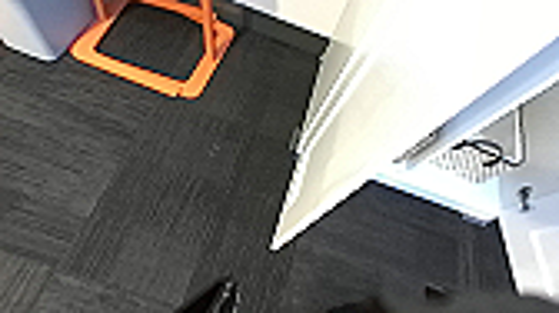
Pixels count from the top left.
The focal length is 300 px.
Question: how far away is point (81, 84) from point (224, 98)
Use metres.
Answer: 0.490 m

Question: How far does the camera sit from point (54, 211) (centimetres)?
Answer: 84.1 cm

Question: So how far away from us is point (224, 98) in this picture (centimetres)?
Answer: 114.0 cm

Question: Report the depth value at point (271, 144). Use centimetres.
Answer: 110.0 cm

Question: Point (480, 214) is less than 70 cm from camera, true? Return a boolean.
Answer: false

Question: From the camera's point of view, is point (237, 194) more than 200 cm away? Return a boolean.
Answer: false

